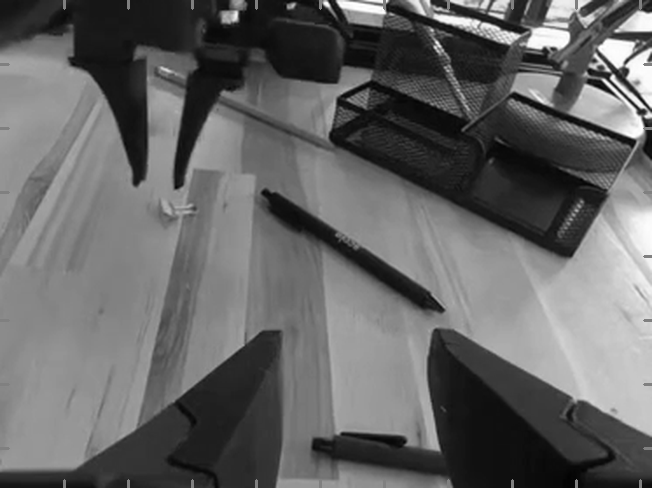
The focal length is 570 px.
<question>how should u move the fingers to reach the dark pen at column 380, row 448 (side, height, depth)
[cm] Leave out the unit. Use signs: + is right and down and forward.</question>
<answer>+1.9, +11.1, +10.8</answer>
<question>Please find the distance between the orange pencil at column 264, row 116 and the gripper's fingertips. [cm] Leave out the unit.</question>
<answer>38.6</answer>
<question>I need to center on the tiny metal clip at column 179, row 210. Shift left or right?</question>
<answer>left</answer>
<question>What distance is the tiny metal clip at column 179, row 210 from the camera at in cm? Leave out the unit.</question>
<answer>36.4</answer>
